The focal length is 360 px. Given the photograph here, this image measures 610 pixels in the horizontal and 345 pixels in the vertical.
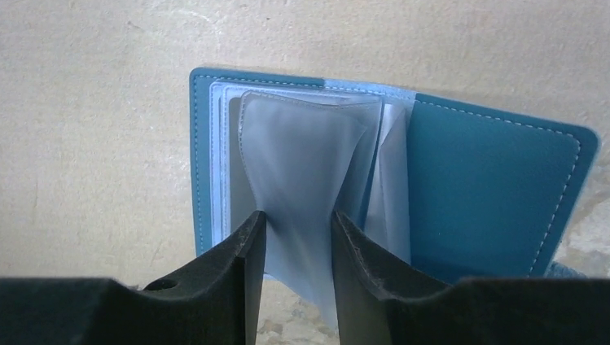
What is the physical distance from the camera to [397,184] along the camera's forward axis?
153 millimetres

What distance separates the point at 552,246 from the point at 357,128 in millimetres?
108

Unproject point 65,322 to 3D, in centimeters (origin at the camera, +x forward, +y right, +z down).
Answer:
(3.1, -2.2, 1.4)

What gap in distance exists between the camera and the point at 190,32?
0.494 feet

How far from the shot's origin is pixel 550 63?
138mm

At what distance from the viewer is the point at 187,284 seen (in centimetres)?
7.3

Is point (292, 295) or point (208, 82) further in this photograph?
point (292, 295)

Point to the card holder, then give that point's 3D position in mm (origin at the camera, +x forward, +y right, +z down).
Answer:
(487, 193), at (156, 80, 9)

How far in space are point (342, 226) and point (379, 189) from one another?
37 millimetres

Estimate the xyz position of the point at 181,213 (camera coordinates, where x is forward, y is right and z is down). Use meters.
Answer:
(0.182, -0.064, 0.021)

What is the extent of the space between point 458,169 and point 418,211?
2.5 cm

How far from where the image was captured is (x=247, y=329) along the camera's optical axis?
0.302ft

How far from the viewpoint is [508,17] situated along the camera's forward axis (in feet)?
0.44

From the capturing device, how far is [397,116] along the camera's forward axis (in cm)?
14.7

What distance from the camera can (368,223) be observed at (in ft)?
0.52

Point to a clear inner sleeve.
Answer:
(300, 160)

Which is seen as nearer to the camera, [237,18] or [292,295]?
[237,18]

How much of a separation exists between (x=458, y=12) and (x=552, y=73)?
0.04 meters

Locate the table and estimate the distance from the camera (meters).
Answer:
(72, 144), 0.176 meters

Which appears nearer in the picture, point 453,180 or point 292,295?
point 453,180
